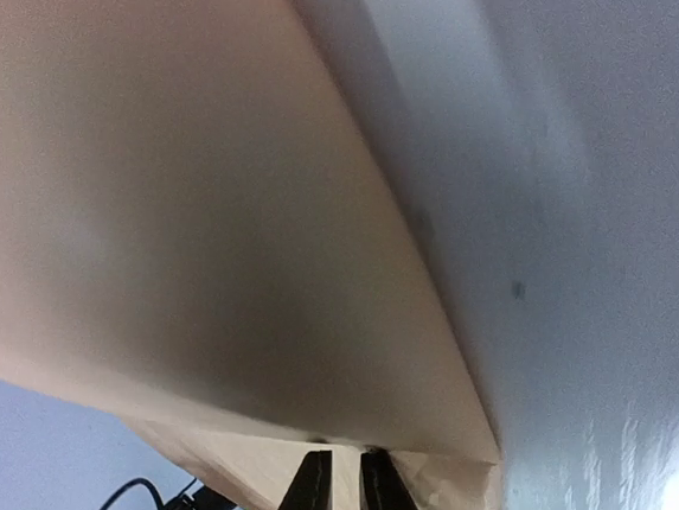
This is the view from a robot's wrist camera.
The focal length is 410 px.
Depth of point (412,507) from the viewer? 0.066 m
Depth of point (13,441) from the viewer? 0.514 m
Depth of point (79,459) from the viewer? 0.586 m
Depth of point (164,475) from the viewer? 0.682 m
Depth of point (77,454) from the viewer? 0.586 m
